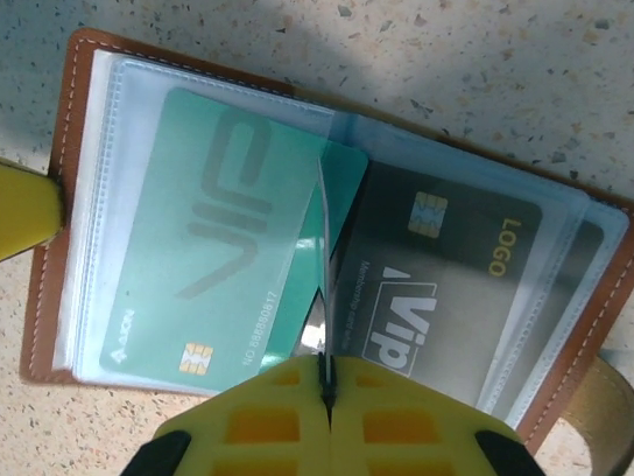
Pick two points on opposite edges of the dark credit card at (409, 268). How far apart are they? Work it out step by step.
Real size ~ 4.6 cm
Endpoints: (340, 243), (509, 306)
Size in the image = sqrt((509 - 340)**2 + (306 - 243)**2) = 180 px
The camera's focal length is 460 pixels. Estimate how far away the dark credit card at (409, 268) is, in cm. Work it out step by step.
Distance from the camera = focal length * real size / size in the image = 460 * 4.6 / 180 = 11.8 cm
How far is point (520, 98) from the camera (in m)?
0.12
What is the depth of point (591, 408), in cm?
12.0
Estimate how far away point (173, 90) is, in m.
0.11
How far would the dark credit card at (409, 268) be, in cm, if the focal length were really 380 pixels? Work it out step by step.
Distance from the camera = focal length * real size / size in the image = 380 * 4.6 / 180 = 9.7 cm
